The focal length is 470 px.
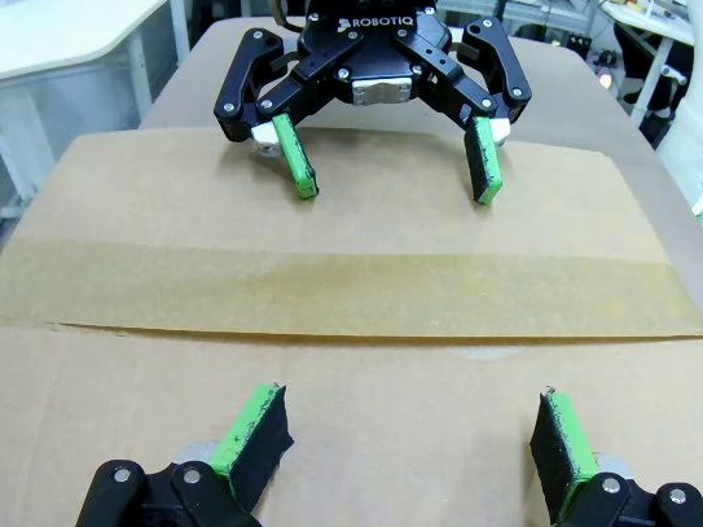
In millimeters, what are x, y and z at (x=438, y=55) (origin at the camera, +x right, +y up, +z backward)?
(42, 103, -214)

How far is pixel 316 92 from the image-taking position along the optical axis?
0.741 feet

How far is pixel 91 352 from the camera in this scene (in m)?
0.159

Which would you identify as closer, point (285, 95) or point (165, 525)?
point (165, 525)

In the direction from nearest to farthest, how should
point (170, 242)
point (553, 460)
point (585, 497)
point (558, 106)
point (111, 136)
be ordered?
point (585, 497), point (553, 460), point (170, 242), point (111, 136), point (558, 106)

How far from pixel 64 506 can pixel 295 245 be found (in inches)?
5.44

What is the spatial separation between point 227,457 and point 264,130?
0.516 ft

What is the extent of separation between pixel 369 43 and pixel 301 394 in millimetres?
174

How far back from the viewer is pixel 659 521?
0.243ft

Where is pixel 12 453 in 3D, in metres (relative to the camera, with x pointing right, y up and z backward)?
(-0.120, -0.065, -0.125)

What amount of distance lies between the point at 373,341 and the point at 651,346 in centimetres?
11.7

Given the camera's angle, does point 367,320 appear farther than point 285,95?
No

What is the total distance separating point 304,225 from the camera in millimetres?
209

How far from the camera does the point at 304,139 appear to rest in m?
0.262

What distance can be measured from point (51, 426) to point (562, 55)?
779 mm

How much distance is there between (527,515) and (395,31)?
220mm

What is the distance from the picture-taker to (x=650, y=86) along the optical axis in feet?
4.674

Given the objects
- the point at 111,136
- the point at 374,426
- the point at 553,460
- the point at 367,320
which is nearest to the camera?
the point at 553,460

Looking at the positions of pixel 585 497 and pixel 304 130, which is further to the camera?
pixel 304 130

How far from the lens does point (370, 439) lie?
0.140m

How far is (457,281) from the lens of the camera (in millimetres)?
186

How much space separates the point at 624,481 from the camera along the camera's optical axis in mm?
84

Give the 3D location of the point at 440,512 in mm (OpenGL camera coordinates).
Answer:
(26, -73, -124)
